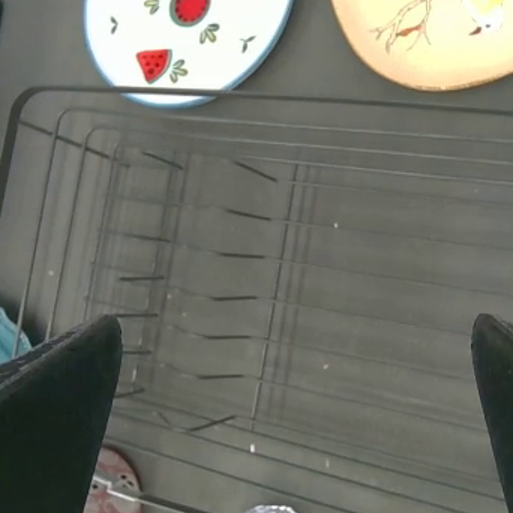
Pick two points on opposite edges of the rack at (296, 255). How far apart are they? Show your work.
Physical size ≈ 32.7 cm
Edge pixels: (248, 507), (324, 99)
Size in pixels = √((324 - 248)² + (507 - 99)²) = 415 px
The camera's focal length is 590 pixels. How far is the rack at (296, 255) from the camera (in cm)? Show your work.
Depth = focal length · physical size / size in pixels = 590 · 32.7 / 415 = 46.5 cm
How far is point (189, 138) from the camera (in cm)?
50.7
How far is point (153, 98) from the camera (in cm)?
51.2
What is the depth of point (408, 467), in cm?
42.1
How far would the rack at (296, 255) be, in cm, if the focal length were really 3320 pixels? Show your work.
Depth = focal length · physical size / size in pixels = 3320 · 32.7 / 415 = 261.6 cm
